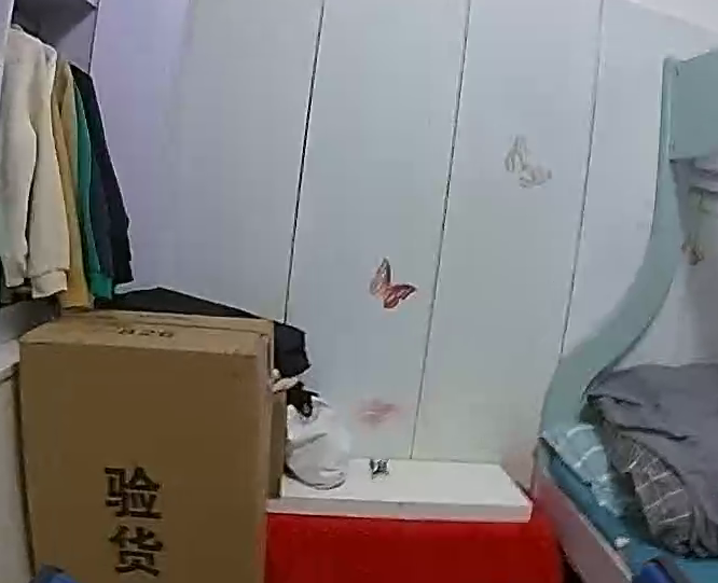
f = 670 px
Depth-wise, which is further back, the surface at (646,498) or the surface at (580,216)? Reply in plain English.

It's the surface at (580,216).

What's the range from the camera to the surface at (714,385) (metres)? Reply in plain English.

Maybe 1.7 m.

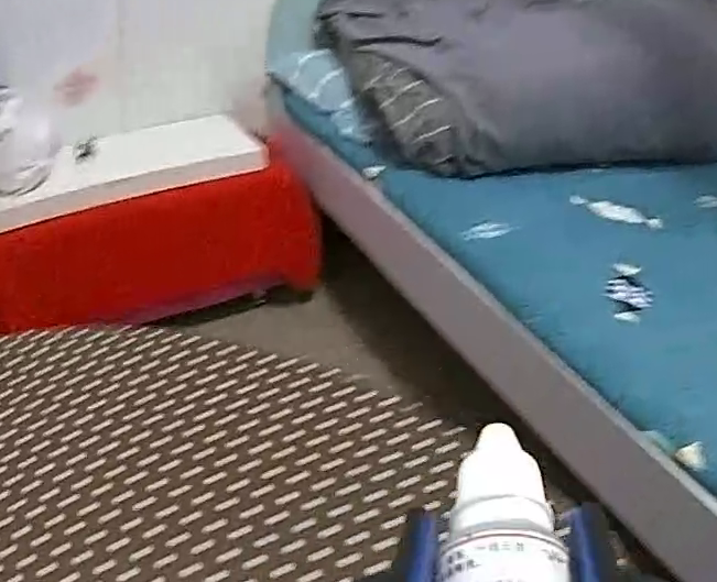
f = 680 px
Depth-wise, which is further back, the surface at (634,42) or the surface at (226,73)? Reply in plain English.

It's the surface at (226,73).

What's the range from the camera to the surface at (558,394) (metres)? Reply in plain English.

Maybe 0.9 m.

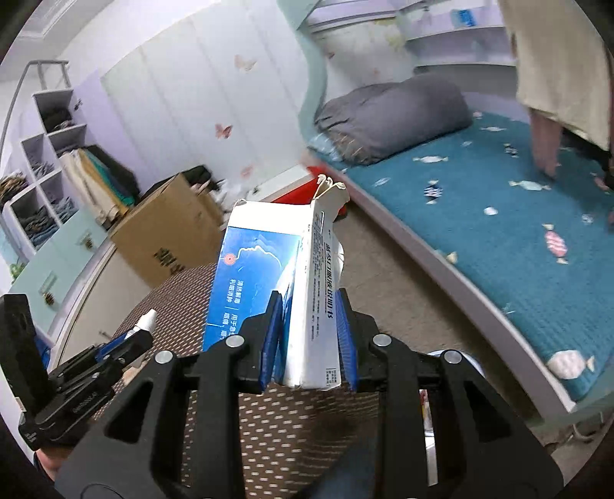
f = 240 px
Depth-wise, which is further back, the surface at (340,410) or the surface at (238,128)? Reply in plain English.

It's the surface at (238,128).

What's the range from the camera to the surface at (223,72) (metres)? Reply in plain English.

Maybe 1.2 m.

